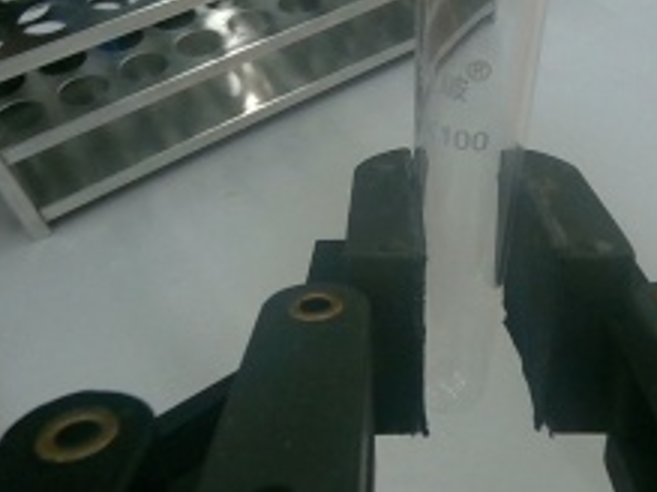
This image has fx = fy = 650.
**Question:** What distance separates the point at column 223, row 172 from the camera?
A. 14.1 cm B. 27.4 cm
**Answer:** B

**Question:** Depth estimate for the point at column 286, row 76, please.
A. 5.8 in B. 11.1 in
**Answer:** B

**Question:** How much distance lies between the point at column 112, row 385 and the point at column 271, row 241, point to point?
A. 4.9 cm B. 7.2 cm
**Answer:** B

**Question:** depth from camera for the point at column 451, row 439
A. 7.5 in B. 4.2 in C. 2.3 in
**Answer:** A

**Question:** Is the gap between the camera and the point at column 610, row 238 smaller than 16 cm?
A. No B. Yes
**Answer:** B

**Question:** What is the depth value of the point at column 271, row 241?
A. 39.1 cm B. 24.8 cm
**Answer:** B

